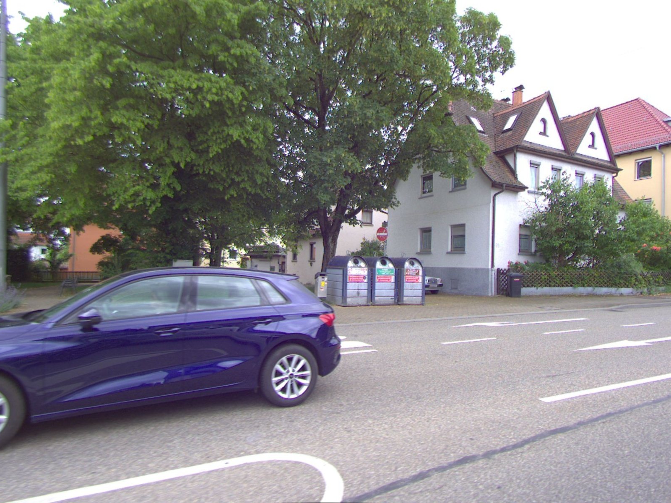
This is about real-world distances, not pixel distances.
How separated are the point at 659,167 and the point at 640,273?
474 inches

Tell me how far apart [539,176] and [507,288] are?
6.72m

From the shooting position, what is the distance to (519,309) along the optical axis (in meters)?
13.7

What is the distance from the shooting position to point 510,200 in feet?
67.0

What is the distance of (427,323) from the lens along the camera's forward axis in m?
10.8

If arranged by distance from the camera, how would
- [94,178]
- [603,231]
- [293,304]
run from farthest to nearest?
[603,231] > [94,178] > [293,304]

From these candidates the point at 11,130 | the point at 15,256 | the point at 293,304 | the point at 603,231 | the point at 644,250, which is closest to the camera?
the point at 293,304

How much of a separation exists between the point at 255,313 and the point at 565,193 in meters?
19.1

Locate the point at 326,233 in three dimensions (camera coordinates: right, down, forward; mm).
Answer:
(-464, -841, 19697)

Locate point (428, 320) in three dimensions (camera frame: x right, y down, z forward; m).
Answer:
(2.52, 1.81, 11.26)

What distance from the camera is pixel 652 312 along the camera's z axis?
43.9 feet

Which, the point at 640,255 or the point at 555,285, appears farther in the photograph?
the point at 640,255

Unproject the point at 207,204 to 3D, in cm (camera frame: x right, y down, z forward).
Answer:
(-444, -157, 1426)

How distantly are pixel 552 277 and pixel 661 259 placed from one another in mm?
7999

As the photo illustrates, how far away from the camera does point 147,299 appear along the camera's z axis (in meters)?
4.12

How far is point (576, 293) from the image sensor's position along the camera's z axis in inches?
754

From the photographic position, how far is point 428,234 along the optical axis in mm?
23533

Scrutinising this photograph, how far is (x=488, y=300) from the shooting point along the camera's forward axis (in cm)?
1634

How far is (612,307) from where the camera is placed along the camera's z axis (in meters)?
15.3

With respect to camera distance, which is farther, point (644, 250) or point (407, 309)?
point (644, 250)

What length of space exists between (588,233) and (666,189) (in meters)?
13.2

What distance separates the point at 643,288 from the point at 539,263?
19.7 feet

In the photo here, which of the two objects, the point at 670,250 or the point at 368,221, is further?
the point at 368,221
